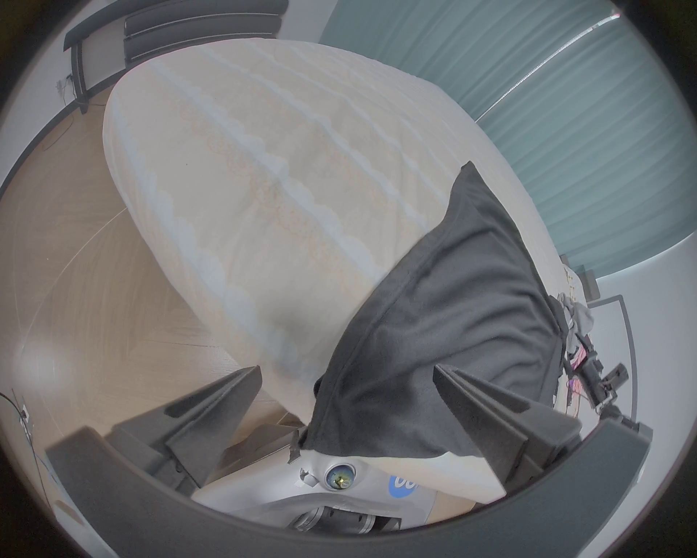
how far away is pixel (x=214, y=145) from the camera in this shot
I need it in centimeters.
10.2

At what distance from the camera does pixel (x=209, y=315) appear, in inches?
3.8

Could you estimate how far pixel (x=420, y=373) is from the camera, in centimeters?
12.4

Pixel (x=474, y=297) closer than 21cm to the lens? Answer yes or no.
Yes.

